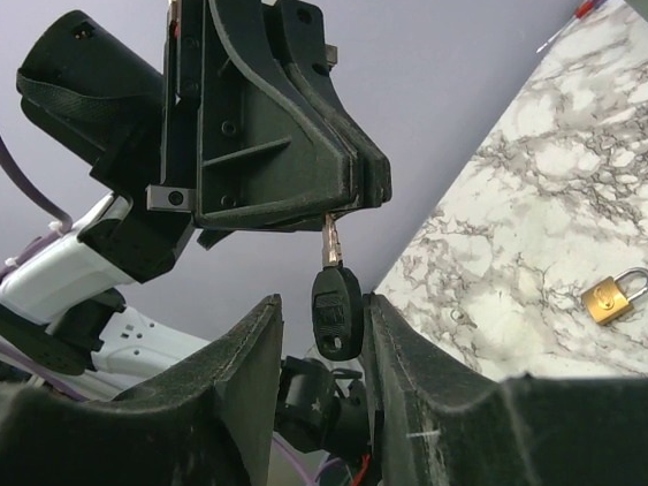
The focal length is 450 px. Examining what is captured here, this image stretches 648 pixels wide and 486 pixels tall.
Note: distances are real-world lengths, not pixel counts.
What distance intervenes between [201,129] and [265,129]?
2.9cm

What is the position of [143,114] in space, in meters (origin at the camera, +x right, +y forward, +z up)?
(-0.097, 0.247, 0.069)

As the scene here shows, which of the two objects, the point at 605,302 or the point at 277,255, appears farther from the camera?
the point at 277,255

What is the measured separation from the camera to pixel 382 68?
2.417 ft

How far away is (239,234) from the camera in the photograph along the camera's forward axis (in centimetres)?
75.3

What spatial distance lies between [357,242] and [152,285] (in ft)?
1.148

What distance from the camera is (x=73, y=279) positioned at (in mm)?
376

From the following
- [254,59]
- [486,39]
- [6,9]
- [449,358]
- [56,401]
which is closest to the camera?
[56,401]

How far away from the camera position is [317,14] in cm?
19.8

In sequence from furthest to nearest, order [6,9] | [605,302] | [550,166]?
[6,9], [550,166], [605,302]

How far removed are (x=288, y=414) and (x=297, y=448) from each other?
54 mm

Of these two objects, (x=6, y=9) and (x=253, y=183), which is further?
(x=6, y=9)

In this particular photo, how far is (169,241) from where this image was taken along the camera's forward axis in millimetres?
297

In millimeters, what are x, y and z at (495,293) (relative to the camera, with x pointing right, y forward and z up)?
(200, 517, -58)

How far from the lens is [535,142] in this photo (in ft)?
2.023

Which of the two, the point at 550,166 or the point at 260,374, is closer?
the point at 260,374

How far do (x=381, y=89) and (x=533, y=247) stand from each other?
0.380 m

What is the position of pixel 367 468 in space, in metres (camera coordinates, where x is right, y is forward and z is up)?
(0.051, 0.518, -0.262)

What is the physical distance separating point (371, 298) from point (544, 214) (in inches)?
18.02

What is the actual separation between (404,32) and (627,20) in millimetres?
316

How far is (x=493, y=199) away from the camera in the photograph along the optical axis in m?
0.625

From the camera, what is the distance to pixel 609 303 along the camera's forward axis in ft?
1.228

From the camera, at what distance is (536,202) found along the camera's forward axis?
54.4cm
